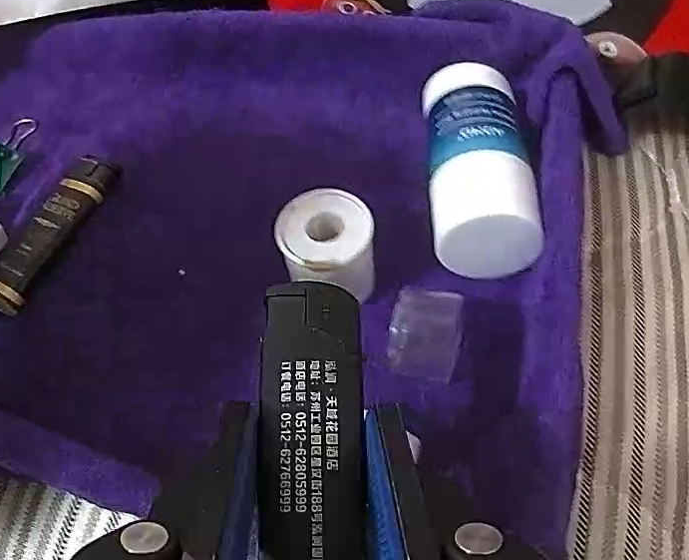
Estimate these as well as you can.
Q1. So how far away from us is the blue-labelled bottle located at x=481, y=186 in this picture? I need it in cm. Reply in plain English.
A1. It's about 18.6 cm away.

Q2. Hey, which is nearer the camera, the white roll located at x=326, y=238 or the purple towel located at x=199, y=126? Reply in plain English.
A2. The white roll, I think.

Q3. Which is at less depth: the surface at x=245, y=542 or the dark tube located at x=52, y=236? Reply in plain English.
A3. Pretty sure it's the surface at x=245, y=542.

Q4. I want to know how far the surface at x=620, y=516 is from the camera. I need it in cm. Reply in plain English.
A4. Around 16.3 cm.

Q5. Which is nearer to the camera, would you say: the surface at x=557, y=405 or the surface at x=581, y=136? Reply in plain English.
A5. The surface at x=557, y=405 is closest.

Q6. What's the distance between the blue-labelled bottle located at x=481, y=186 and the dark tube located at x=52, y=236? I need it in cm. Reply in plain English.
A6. Straight line: 16.7 cm.

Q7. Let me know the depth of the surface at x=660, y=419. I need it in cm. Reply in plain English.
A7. Roughly 17.8 cm from the viewpoint.

